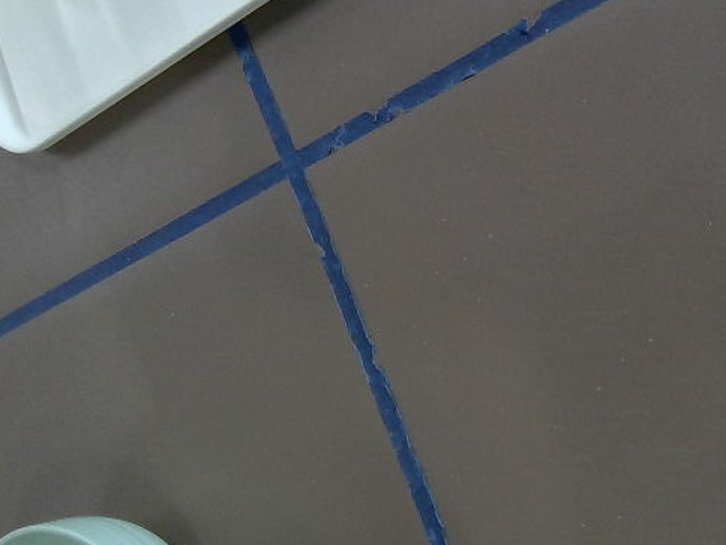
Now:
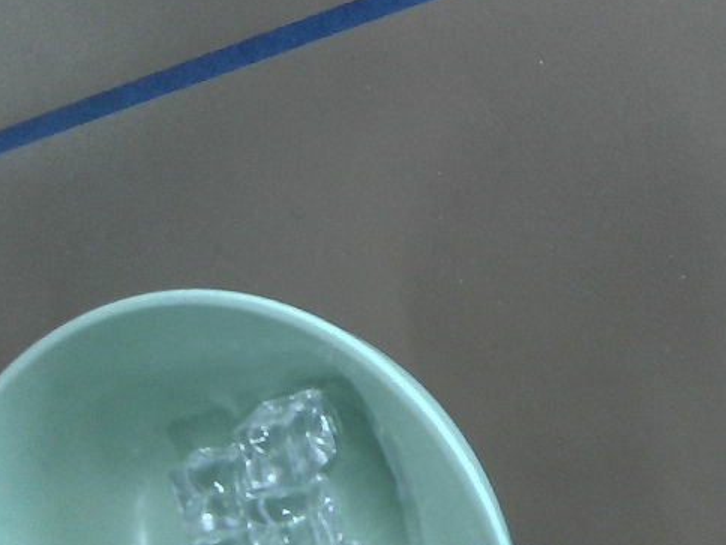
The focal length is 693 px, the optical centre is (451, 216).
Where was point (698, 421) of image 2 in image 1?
[285, 541]
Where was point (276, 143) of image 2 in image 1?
[43, 376]
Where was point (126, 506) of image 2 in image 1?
out of view
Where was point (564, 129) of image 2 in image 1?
[192, 357]
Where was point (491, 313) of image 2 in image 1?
[170, 479]
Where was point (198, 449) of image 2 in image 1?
out of view
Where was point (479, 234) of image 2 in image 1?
[157, 429]
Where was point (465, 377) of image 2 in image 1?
[162, 522]
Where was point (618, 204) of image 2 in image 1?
[226, 404]
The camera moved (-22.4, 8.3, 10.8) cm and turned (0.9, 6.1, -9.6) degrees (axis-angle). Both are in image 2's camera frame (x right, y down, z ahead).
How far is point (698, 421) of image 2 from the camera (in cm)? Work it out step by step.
Same point in image 1: (285, 541)
Lens distortion: small
With the camera's turn undone = (285, 541) rotated by (-0.9, -6.1, 9.6) degrees = (147, 526)
Shift in x = 147 - 698 = -551 px
Pixels from centre = 147 - 451 = -304 px
Depth = (focal length * move right - pixels from centre * move ahead) / shift = (693 * (-22.4) - (-304) * 10.8) / (-551) = (-15523.2 - (-3283.2)) / (-551) = -12240 / (-551) = 22.2 cm
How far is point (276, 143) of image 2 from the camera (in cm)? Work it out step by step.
Same point in image 1: (43, 376)
Lens distortion: small
With the camera's turn undone = (43, 376) rotated by (-0.9, -6.1, 9.6) degrees = (-89, 318)
Shift in x = -89 - 276 = -365 px
Pixels from centre = -89 - 451 = -540 px
Depth = (focal length * move right - pixels from centre * move ahead) / shift = (693 * (-22.4) - (-540) * 10.8) / (-365) = (-15523.2 - (-5832)) / (-365) = -9691.2 / (-365) = 26.6 cm
